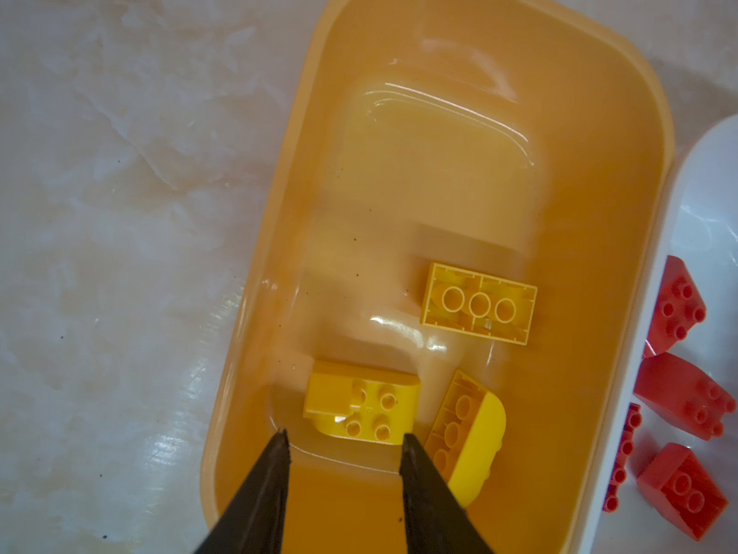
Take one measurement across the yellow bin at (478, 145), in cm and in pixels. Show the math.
Real span ≈ 16.3 cm
Edge pixels: (259, 237), (638, 331)
Span in pixels = √((638 - 259)² + (331 - 237)²) = 390 px
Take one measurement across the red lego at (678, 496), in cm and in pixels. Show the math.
Real span ≈ 3.8 cm
Edge pixels: (662, 515), (704, 469)
Span in pixels = √((704 - 662)² + (515 - 469)²) = 62 px
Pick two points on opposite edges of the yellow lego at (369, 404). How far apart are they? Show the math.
Real span ≈ 6.2 cm
Edge pixels: (306, 395), (416, 411)
Span in pixels = √((416 - 306)² + (411 - 395)²) = 111 px
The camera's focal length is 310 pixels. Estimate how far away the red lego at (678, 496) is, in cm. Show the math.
Depth = focal length × real span / span in pixels = 310 × 3.8 / 62 = 19.0 cm
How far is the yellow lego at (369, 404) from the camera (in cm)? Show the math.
Depth = focal length × real span / span in pixels = 310 × 6.2 / 111 = 17.3 cm
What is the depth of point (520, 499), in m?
0.159
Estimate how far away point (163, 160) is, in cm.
17.3
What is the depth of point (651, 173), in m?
0.138
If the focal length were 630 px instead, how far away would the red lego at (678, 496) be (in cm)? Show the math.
Depth = focal length × real span / span in pixels = 630 × 3.8 / 62 = 38.6 cm
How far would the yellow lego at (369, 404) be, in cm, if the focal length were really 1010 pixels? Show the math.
Depth = focal length × real span / span in pixels = 1010 × 6.2 / 111 = 56.4 cm
